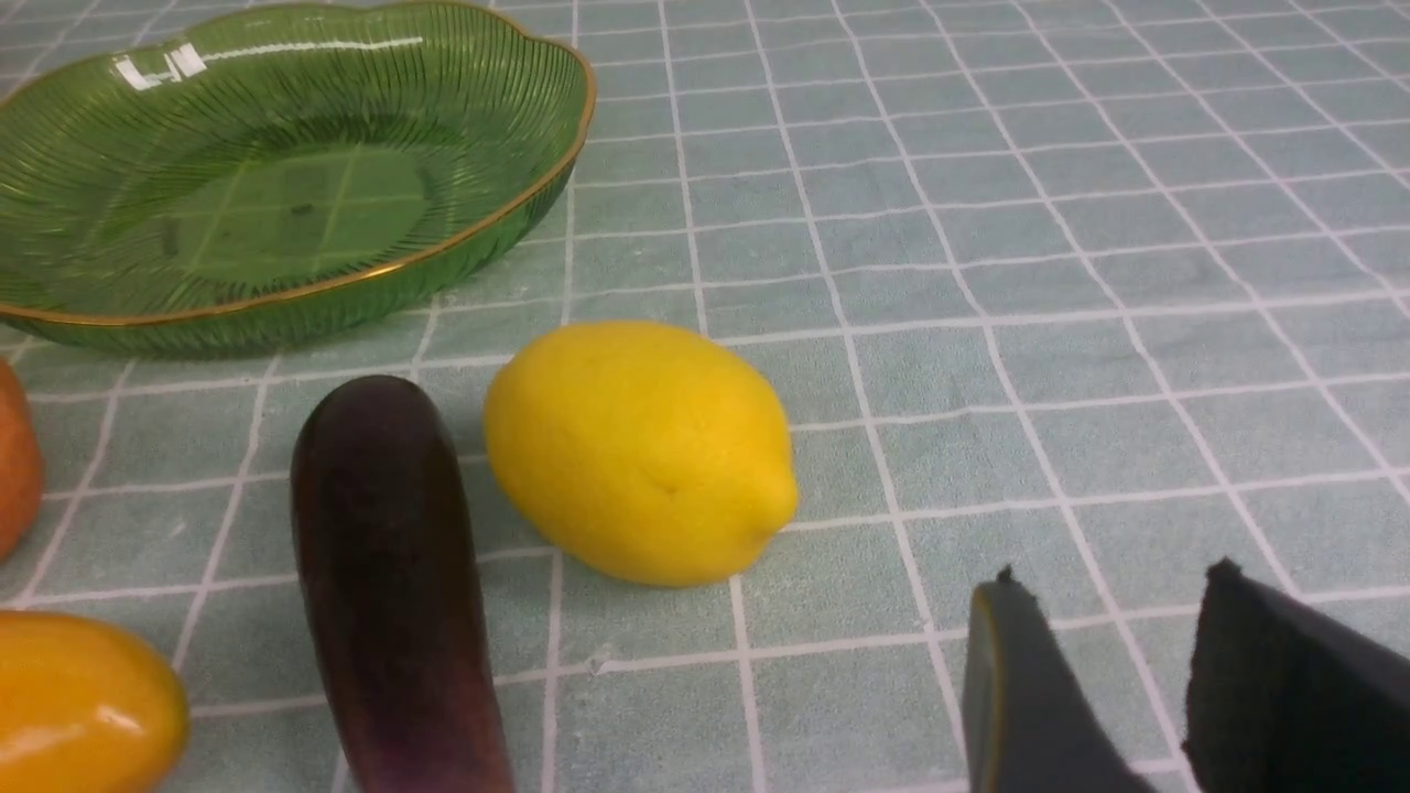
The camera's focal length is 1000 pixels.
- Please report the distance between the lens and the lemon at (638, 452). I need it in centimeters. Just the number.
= 23.3
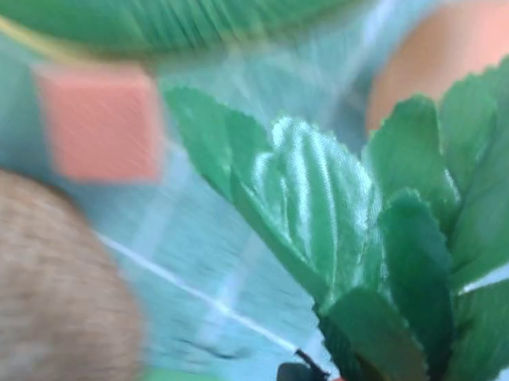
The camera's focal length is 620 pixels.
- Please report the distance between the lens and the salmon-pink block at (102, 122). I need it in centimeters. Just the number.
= 20.5
